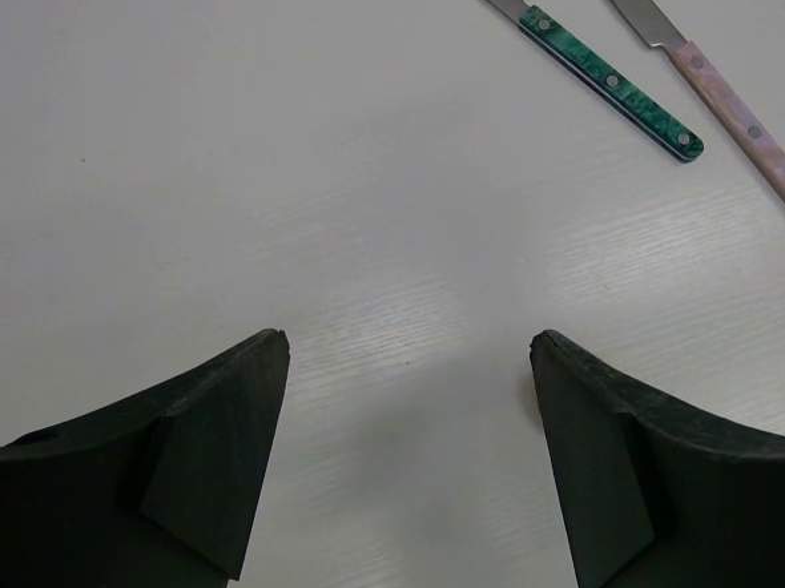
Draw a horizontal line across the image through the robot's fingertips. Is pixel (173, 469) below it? yes
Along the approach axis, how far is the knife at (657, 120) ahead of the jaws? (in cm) 15
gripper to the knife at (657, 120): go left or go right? right
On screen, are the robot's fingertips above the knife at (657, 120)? no
